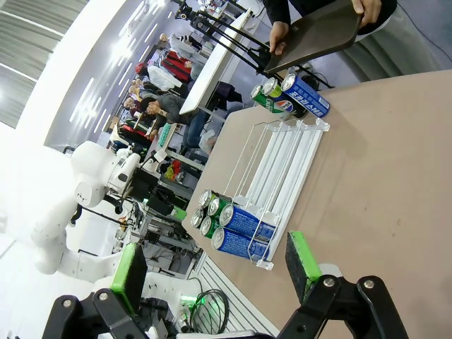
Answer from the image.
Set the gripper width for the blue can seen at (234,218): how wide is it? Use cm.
4.7

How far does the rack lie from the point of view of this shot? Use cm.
72.3

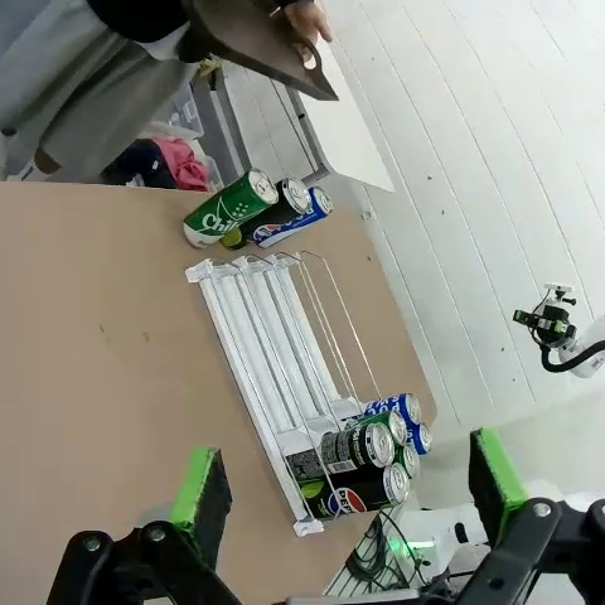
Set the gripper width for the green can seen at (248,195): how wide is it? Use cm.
4.8

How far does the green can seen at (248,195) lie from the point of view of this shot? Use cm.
52.2

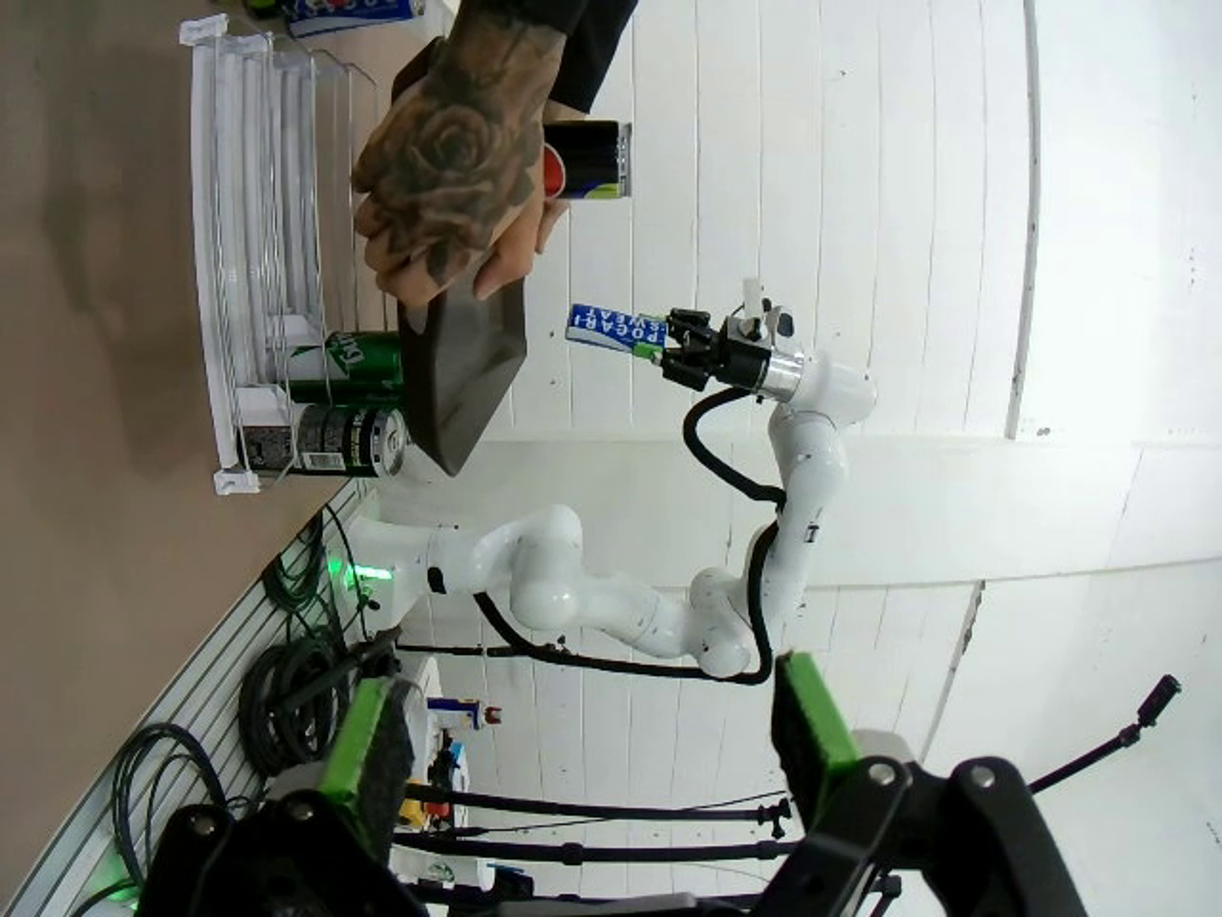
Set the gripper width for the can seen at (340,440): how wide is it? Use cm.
5.4

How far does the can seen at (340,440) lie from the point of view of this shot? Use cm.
50.5

